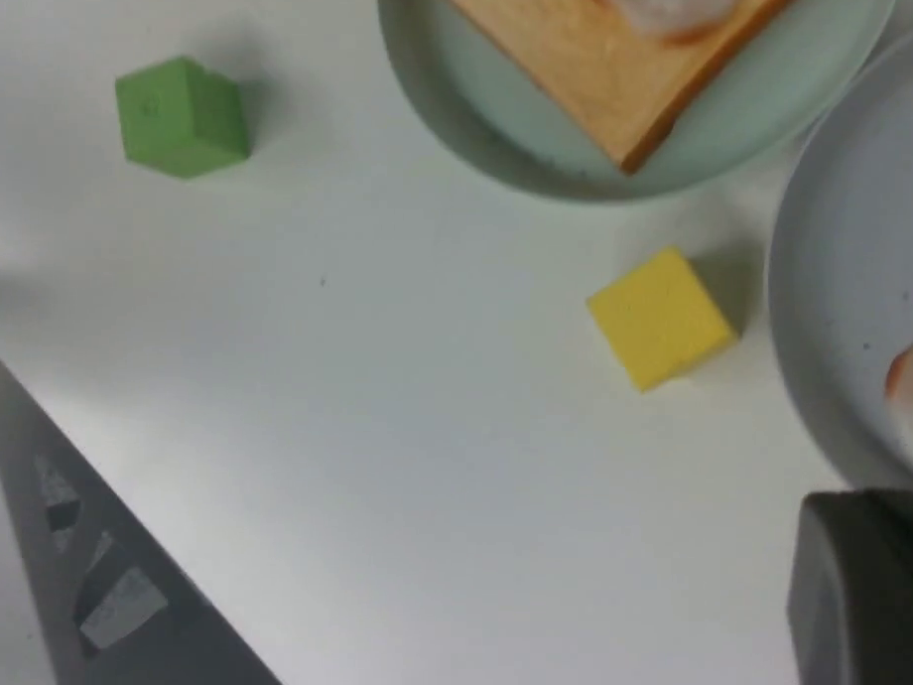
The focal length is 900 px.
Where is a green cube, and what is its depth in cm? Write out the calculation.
Position in the image: (185, 132)
Edge pixels: (121, 131), (241, 106)
Size in the image = sqrt((241 - 121)**2 + (131 - 106)**2) = 123 px
Actual size ~ 4.8 cm
Distance from the camera = focal length * actual size / size in the image = 900 * 4.8 / 123 = 35.1 cm
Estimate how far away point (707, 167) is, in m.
0.313
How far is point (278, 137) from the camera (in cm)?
37.8
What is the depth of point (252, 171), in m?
0.381
